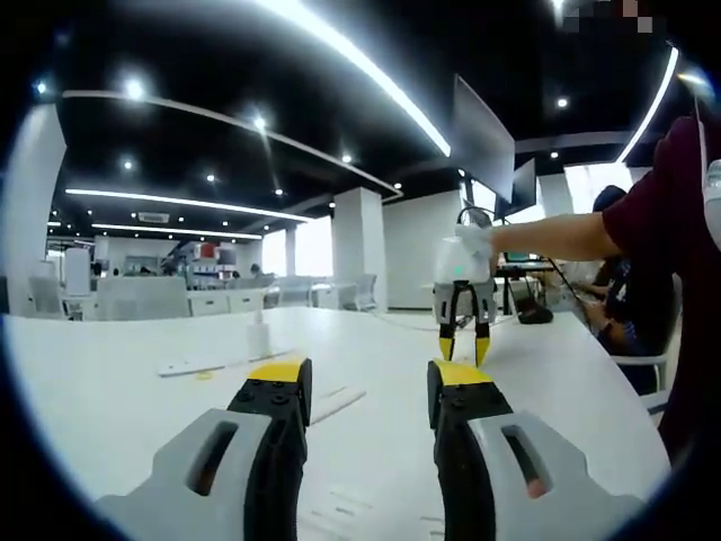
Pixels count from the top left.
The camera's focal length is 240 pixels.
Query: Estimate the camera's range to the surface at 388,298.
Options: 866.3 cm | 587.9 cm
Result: 587.9 cm
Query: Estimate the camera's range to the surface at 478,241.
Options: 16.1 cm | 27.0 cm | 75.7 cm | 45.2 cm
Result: 27.0 cm
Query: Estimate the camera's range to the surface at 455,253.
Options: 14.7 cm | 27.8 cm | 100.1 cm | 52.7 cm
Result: 27.8 cm
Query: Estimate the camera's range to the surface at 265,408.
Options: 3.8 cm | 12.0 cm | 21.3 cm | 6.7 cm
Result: 6.7 cm
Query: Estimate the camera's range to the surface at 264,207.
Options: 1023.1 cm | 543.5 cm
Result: 543.5 cm
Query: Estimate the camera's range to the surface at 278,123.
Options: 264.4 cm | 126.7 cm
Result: 264.4 cm
